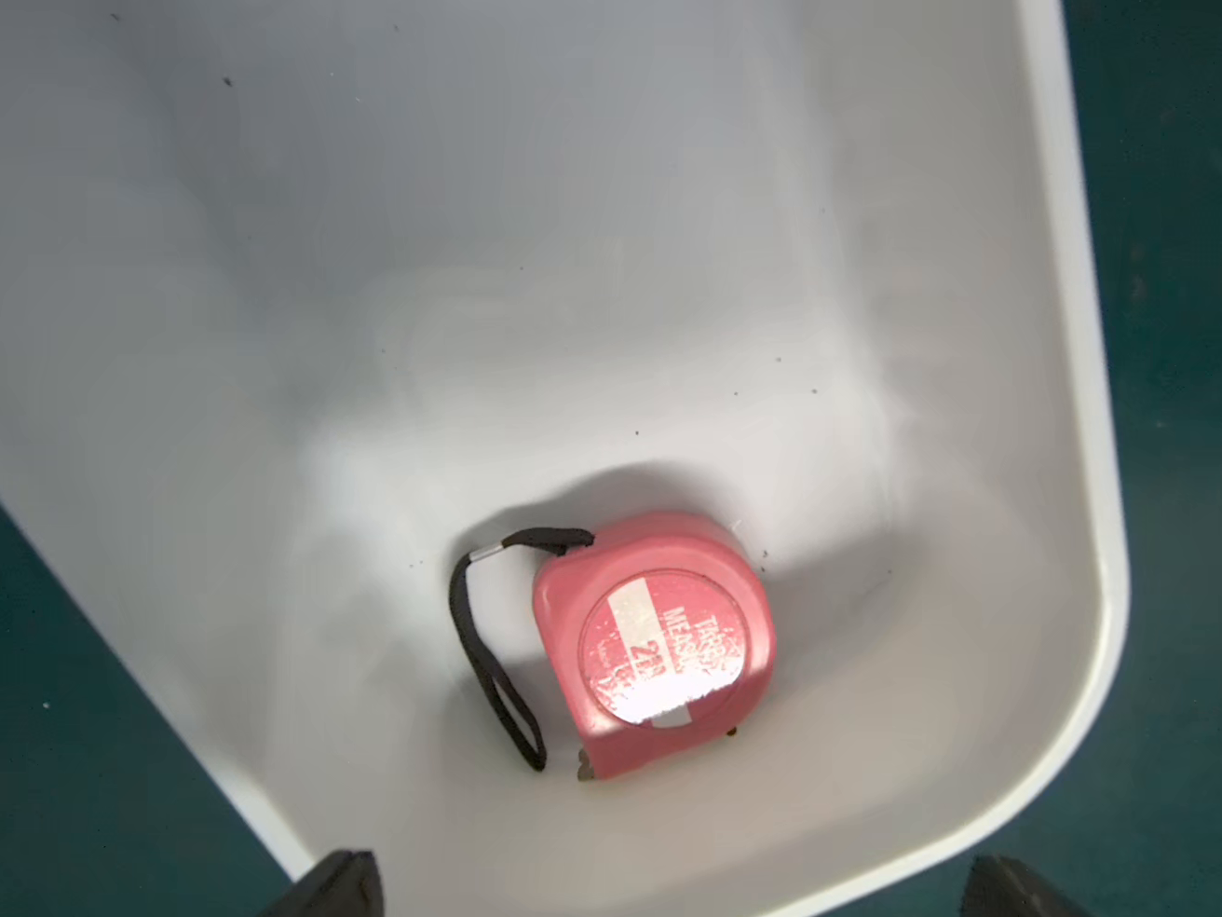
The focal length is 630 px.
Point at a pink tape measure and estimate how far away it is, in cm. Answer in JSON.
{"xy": [649, 594], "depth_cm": 15.2}
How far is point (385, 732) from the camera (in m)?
0.15
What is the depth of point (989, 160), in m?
0.10
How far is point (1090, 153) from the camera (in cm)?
15.0
